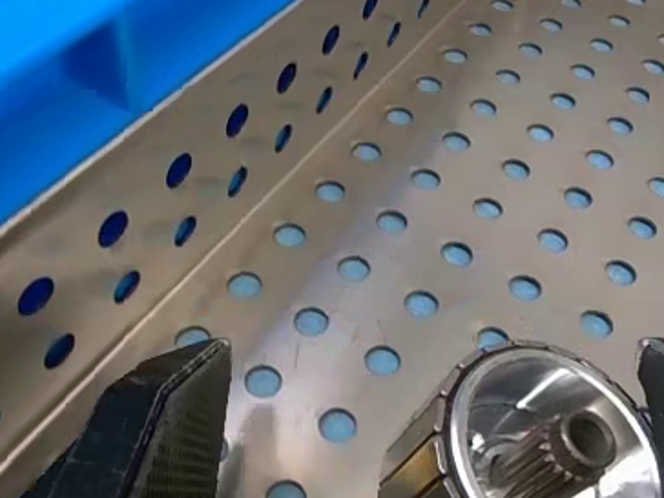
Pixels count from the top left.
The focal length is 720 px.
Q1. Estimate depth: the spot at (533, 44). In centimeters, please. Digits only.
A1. 20.7

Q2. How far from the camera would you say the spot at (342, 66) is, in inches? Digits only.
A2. 6.1

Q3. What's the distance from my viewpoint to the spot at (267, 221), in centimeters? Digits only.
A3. 15.2

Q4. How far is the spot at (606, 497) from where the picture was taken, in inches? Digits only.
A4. 3.6

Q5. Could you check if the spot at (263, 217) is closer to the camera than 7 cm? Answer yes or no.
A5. no

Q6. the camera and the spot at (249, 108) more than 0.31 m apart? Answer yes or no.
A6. no

